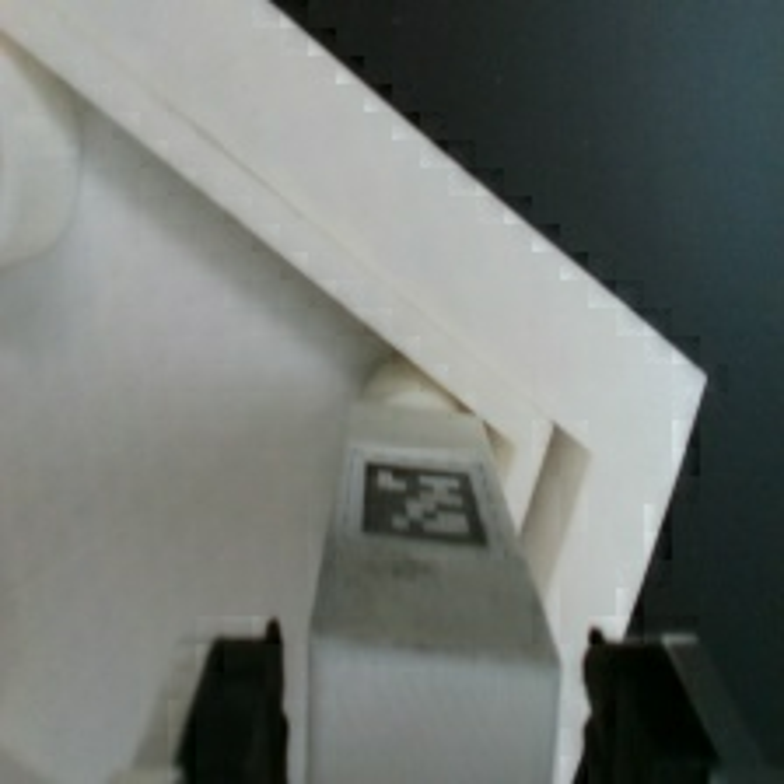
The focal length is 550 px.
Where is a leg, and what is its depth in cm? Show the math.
Position in the image: (428, 561)
Edge pixels: (320, 591), (533, 591)
Size in pixels = 533 - 320 = 213 px
True size ~ 2.7 cm
Depth = focal length * true size / size in pixels = 550 * 2.7 / 213 = 7.0 cm
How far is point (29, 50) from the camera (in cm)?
11.8
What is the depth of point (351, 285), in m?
0.124
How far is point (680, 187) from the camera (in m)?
0.148
